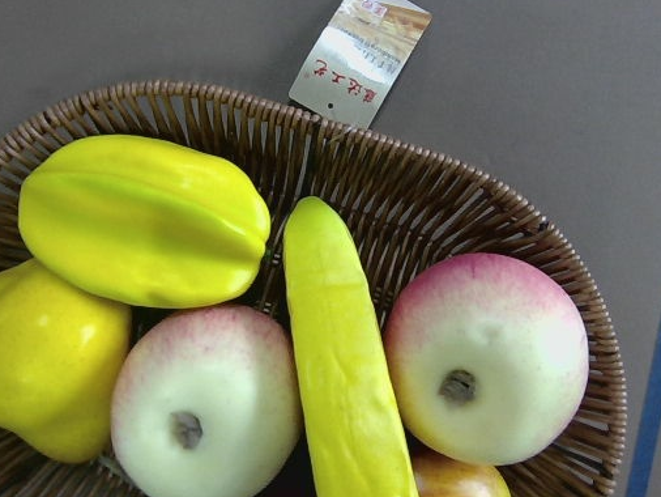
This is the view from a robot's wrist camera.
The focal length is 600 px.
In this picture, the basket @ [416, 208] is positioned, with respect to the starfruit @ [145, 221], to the right.
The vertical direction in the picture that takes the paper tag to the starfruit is down.
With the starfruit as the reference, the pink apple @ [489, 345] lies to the right in the picture.
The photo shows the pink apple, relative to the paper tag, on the right.
